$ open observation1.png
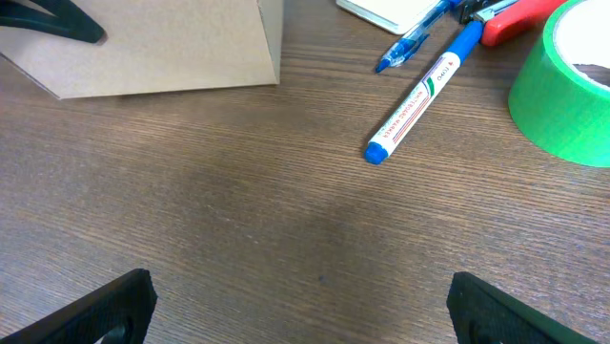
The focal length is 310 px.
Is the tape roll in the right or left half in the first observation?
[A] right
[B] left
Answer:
[A]
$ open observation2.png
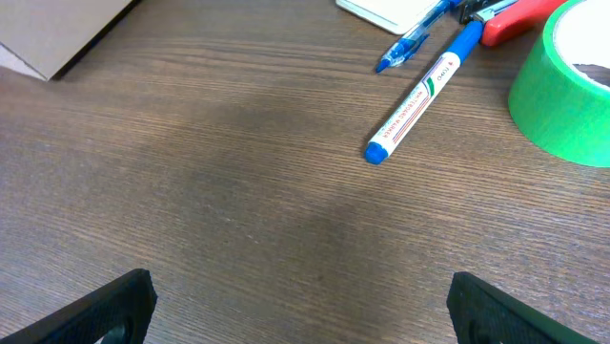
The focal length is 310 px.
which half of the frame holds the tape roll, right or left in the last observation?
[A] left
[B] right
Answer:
[B]
